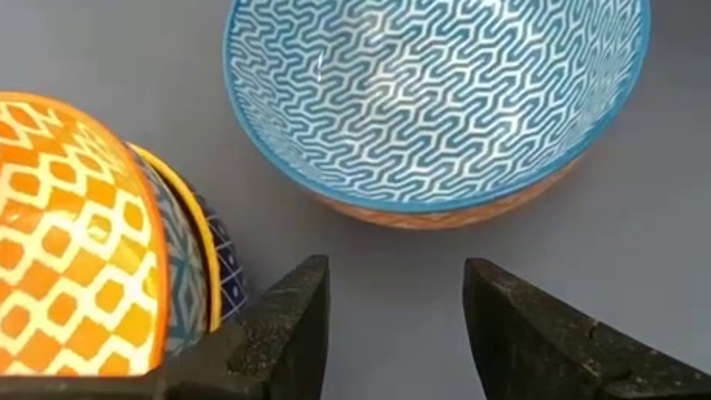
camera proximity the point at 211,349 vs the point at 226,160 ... The point at 211,349.
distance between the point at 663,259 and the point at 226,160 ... 6.5 in.
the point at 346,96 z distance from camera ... 7.1 in.
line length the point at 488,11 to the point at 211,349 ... 6.1 in.
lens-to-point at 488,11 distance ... 7.0 in.
